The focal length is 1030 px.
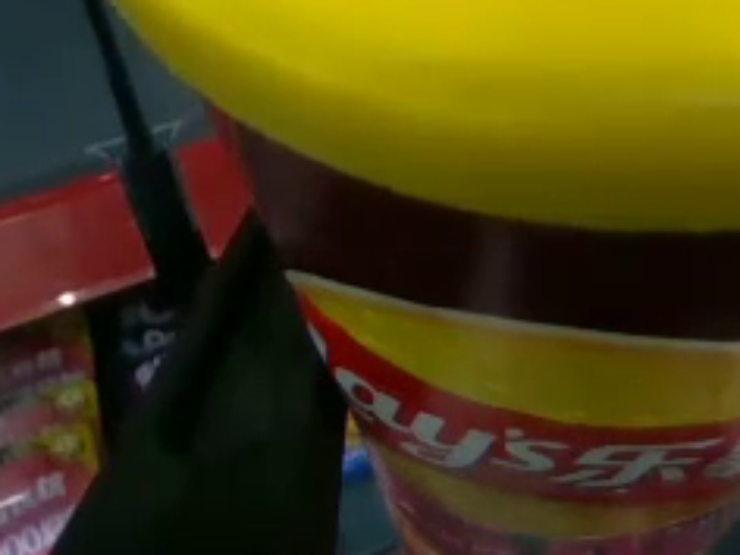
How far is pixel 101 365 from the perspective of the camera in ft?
2.50

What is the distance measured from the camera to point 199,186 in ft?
1.12

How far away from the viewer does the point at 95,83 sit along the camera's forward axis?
0.36 m

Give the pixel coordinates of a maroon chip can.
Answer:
[584, 387]

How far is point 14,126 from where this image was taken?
1.152ft

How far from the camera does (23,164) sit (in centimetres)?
33.8

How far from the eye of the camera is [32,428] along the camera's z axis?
714mm

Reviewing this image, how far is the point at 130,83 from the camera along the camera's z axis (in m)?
0.36

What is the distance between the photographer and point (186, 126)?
13.41 inches
